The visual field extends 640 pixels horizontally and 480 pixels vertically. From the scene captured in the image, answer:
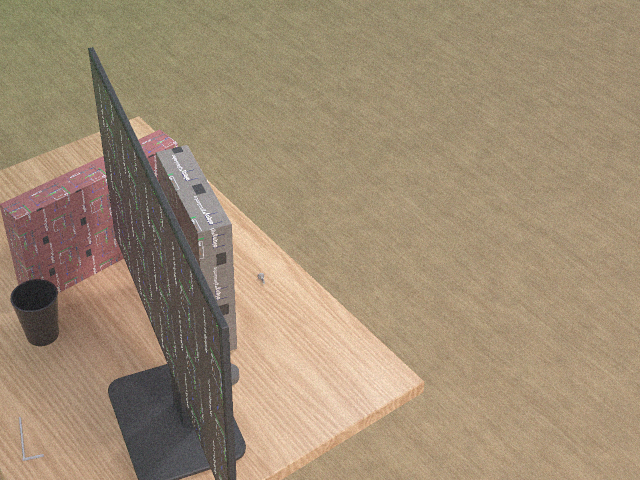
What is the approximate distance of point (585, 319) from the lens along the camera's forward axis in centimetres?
299.4

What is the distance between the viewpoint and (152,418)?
165.3cm

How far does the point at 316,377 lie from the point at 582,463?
3.787ft

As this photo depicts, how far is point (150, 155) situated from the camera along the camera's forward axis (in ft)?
6.042

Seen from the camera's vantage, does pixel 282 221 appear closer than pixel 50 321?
No

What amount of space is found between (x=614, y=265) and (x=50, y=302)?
6.298ft

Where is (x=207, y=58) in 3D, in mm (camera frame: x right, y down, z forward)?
(-418, -675, 3947)

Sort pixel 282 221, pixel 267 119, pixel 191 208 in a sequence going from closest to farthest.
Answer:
pixel 191 208 → pixel 282 221 → pixel 267 119

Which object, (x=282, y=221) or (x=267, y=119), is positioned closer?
(x=282, y=221)

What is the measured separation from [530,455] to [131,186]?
60.72 inches

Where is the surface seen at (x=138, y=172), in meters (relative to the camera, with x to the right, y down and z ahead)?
(-0.235, -0.087, 1.376)

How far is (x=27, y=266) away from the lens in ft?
5.837

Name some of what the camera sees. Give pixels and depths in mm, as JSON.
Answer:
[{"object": "cup", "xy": [34, 320], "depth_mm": 1718}]

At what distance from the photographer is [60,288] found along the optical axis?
1.861 meters

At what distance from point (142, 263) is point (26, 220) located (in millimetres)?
289

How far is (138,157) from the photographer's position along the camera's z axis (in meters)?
1.350

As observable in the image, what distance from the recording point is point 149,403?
5.496 feet

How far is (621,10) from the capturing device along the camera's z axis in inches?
168.42
